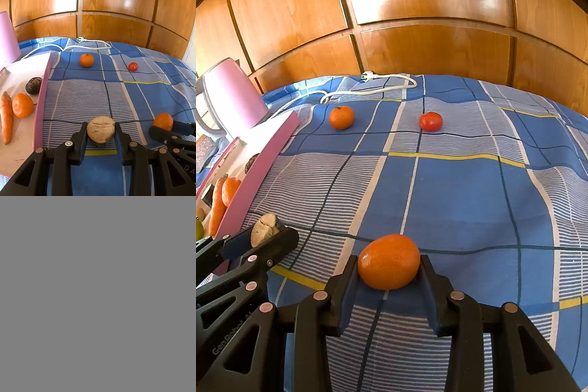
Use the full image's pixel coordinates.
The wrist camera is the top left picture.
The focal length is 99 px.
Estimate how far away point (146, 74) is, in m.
0.263
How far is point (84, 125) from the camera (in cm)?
10.8
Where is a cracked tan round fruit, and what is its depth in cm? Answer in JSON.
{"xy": [100, 129], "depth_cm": 10.1}
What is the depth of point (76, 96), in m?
0.180
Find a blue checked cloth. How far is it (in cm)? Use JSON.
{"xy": [133, 99], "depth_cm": 18.7}
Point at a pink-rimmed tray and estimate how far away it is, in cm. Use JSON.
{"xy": [41, 99], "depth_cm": 13.3}
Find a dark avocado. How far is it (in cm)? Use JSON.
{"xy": [33, 85], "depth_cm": 15.0}
